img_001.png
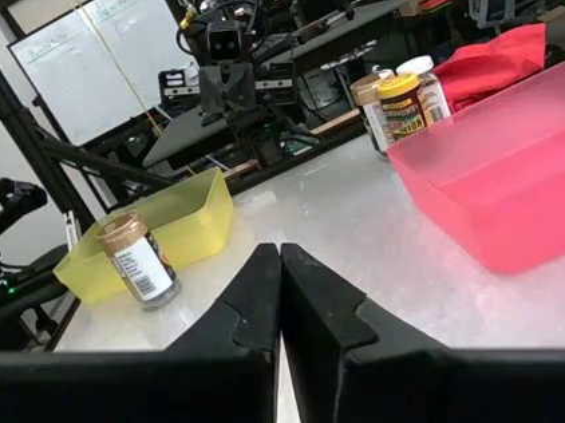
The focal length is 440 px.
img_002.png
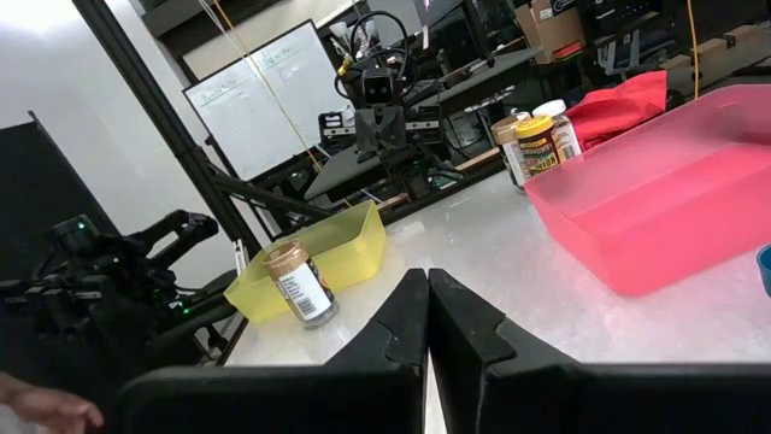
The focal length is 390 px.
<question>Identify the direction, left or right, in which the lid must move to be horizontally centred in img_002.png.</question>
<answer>left</answer>
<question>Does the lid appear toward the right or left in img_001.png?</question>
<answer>right</answer>
